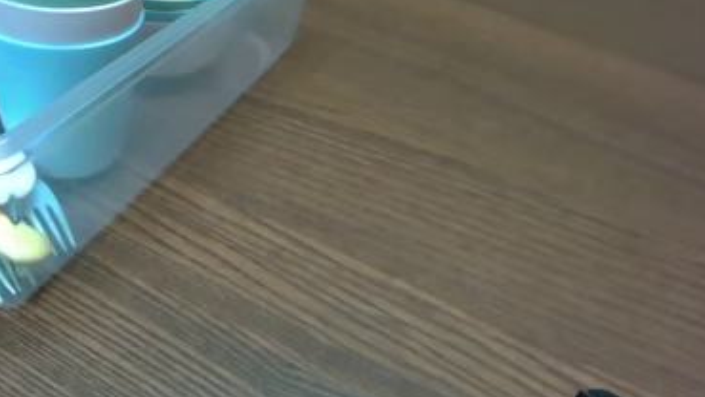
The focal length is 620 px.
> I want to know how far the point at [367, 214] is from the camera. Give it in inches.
13.8 in.
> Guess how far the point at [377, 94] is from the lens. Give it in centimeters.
44.3 cm.
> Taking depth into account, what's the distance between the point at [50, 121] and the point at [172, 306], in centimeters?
10.9 cm.
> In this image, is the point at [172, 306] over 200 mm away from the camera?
Yep.
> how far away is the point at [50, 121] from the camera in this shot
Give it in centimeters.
19.3 cm.
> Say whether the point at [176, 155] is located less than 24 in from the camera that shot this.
Yep.
